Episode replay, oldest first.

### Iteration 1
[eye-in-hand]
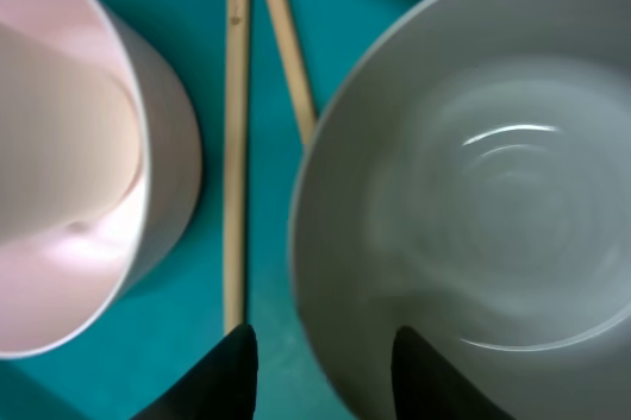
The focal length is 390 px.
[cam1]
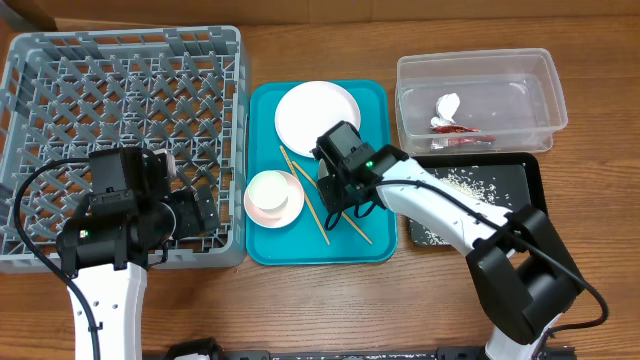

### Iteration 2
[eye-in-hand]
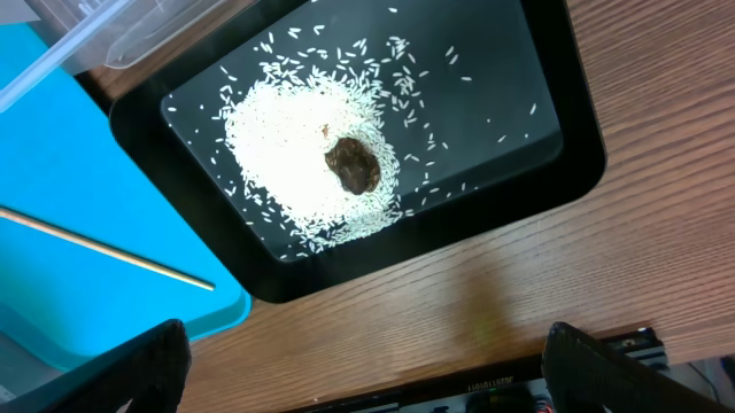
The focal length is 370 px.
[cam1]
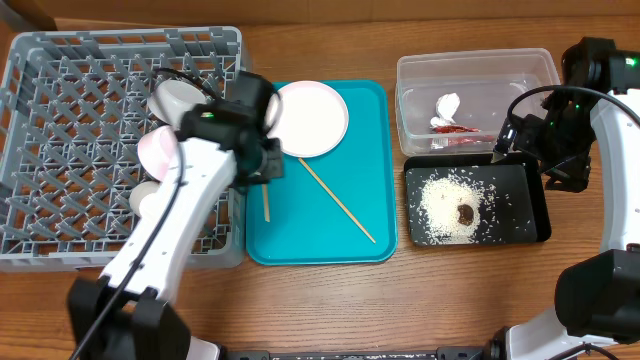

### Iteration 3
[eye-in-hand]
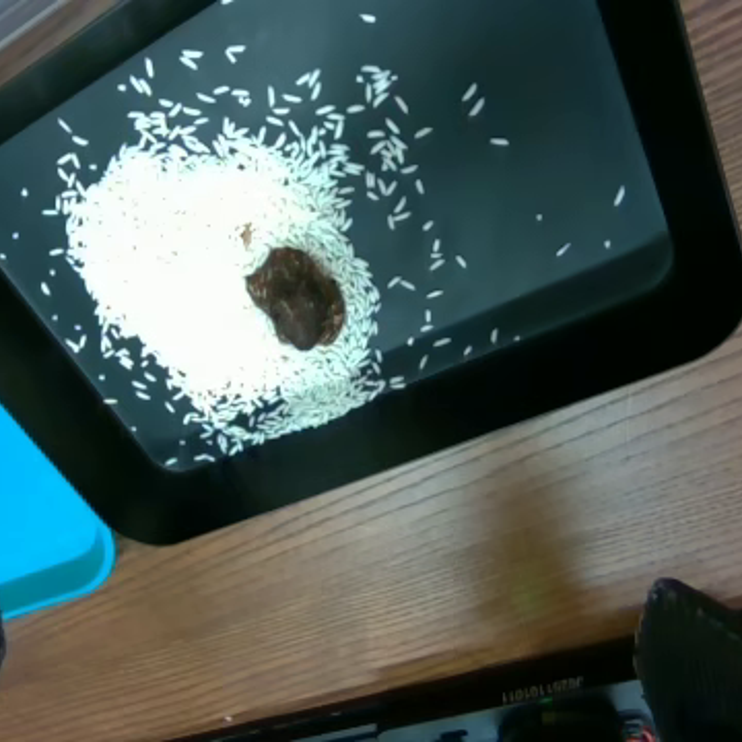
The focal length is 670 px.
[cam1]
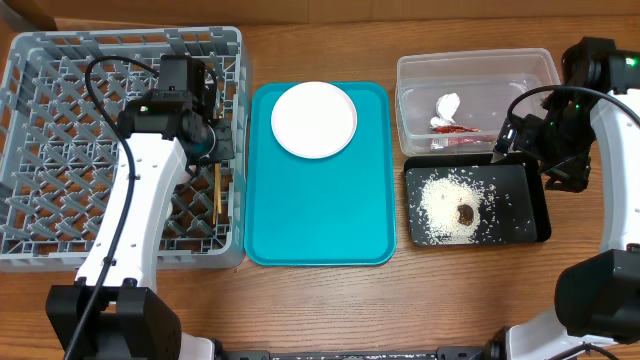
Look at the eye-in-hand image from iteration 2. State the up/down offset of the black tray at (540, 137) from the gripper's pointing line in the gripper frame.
0.009 m up.

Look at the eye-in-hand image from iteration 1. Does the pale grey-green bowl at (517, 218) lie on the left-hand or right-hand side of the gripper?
Right.

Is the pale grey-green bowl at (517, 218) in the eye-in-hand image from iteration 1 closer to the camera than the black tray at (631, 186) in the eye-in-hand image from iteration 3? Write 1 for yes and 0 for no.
1

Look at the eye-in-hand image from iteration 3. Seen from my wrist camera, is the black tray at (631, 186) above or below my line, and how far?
0.031 m up.

